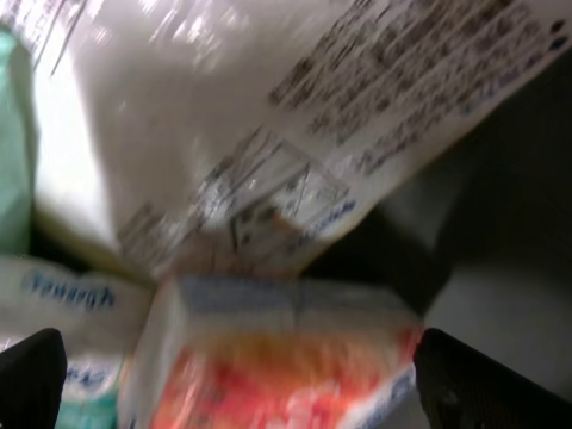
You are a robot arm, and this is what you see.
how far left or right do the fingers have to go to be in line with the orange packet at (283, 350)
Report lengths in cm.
Probably 1.1 cm to the right.
